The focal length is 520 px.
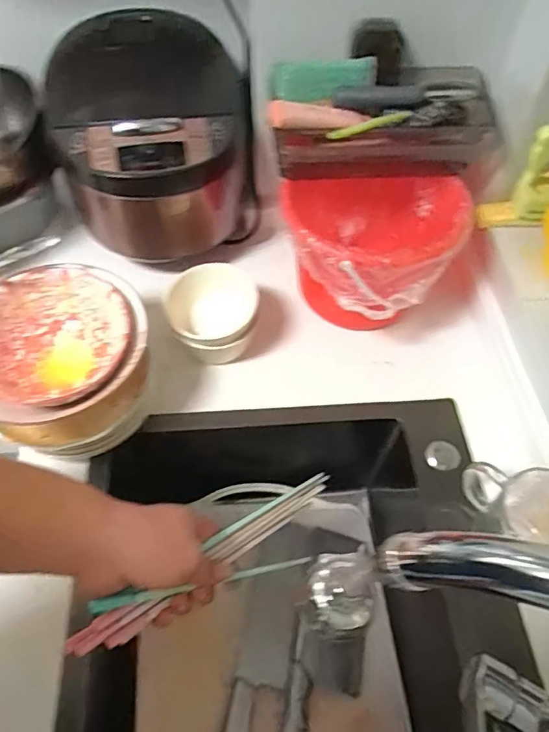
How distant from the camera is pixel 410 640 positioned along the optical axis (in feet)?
2.054

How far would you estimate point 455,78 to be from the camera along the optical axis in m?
0.586

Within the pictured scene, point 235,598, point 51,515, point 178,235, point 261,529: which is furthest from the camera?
point 178,235

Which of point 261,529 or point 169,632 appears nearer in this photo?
point 261,529

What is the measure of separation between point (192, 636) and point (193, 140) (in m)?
0.596

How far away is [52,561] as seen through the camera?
14.30 inches

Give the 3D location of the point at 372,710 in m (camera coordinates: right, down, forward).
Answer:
(0.116, 0.410, 0.615)

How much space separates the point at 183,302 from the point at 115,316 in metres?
0.102

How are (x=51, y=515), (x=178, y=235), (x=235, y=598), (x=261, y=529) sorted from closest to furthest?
(x=51, y=515), (x=261, y=529), (x=235, y=598), (x=178, y=235)

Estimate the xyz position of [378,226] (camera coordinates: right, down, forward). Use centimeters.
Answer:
(14.5, -19.4, 72.3)

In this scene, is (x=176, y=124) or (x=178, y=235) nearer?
(x=176, y=124)

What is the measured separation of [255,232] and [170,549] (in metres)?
0.512

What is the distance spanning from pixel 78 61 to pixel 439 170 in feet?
1.592

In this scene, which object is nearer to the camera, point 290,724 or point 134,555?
point 134,555

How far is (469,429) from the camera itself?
0.654 meters

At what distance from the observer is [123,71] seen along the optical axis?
703 millimetres

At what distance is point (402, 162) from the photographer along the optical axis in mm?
617

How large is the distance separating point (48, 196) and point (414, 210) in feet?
1.732

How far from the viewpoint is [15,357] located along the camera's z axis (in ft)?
1.890

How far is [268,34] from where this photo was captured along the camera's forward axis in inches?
25.22

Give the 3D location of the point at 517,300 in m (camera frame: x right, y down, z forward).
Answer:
(0.304, -0.082, 0.648)

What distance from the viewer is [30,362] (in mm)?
581

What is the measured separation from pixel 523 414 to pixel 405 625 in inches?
11.73
